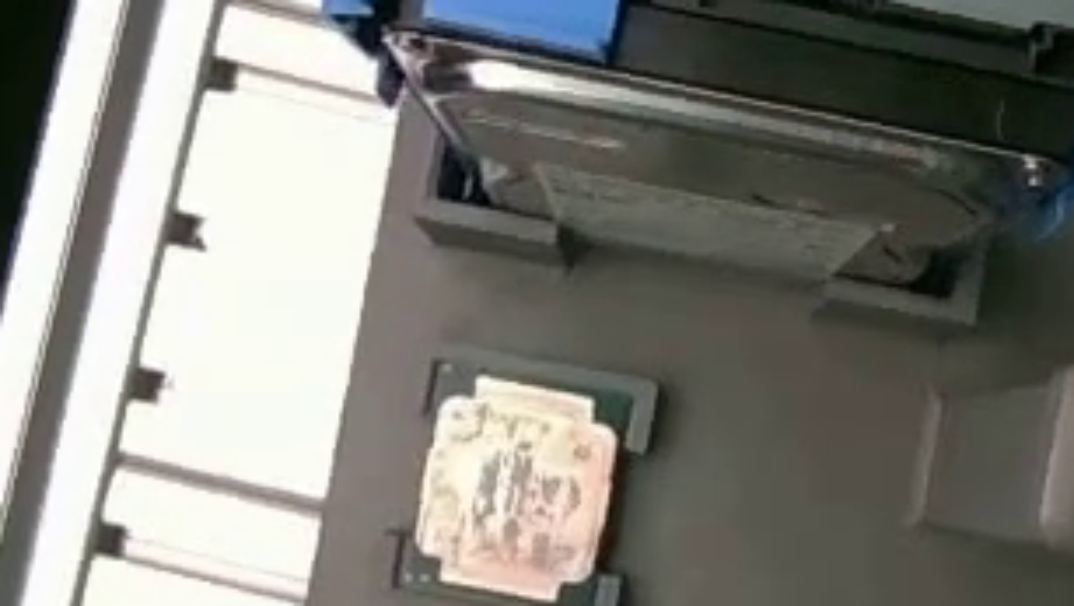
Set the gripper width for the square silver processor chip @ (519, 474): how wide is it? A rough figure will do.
about 4 centimetres
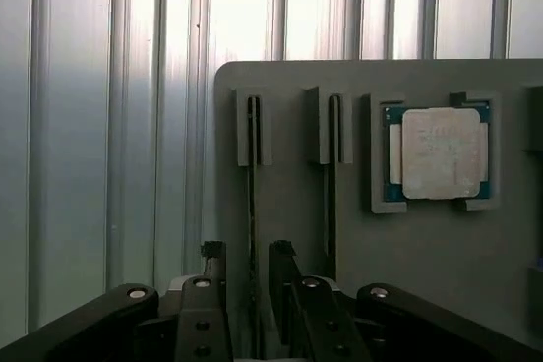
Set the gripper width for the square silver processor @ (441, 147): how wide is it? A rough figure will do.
about 4 centimetres
